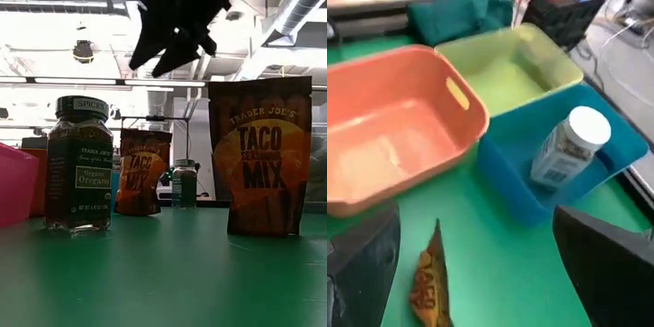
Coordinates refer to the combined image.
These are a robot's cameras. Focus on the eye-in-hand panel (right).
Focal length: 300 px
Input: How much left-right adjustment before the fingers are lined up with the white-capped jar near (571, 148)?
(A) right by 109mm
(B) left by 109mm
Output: (A) right by 109mm
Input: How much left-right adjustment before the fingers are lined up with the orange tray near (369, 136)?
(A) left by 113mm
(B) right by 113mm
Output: (A) left by 113mm
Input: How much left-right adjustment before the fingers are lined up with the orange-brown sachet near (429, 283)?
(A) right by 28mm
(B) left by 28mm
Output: (B) left by 28mm
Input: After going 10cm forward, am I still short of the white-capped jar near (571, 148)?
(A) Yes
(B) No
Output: (A) Yes
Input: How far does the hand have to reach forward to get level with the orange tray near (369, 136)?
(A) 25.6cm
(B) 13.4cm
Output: (A) 25.6cm
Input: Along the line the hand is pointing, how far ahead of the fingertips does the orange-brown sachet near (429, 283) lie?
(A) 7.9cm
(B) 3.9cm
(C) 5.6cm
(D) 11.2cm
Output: (A) 7.9cm
